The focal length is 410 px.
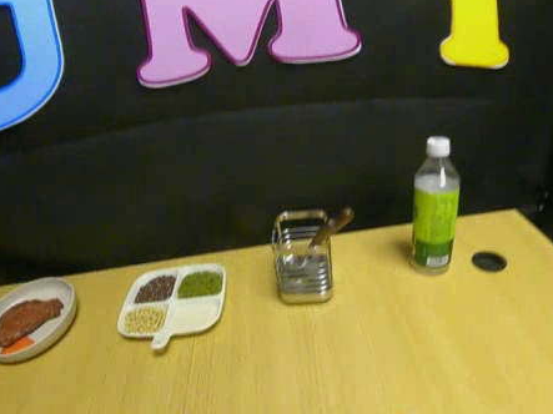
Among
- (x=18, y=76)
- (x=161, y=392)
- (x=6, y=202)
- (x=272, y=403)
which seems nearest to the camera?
(x=272, y=403)

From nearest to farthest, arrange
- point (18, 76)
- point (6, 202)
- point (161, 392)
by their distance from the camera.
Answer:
point (161, 392)
point (18, 76)
point (6, 202)

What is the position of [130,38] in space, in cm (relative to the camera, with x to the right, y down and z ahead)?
(-23.5, -32.7, 59.0)

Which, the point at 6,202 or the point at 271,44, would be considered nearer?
the point at 271,44

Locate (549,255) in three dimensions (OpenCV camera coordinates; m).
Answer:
(0.444, 0.071, 0.556)

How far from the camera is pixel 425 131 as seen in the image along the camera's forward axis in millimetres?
726

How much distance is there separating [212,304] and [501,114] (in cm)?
68.7

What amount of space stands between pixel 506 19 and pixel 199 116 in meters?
0.630

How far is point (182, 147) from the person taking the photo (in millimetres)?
688

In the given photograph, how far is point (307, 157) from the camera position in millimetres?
722

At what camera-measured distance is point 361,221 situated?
0.787 meters

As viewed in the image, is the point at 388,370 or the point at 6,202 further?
the point at 6,202

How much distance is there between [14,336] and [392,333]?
0.577 metres

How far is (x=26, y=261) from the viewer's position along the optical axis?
0.748 metres

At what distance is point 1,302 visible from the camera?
62.7 centimetres

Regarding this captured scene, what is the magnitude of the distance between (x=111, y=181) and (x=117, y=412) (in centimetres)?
45.9

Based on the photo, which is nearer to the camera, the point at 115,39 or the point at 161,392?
the point at 161,392

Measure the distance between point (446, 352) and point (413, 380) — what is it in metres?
0.062

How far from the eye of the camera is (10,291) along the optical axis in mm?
712

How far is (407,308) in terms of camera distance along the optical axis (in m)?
0.502

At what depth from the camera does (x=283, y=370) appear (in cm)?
43.0

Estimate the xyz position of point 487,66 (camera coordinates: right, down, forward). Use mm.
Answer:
(399, -331, 681)

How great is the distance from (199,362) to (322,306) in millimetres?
188
